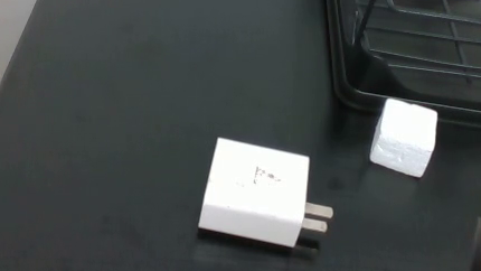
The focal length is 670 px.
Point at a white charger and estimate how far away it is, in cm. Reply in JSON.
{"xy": [256, 193], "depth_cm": 35.8}
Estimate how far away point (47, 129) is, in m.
0.409
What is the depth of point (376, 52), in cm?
48.0
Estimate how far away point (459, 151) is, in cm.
45.3
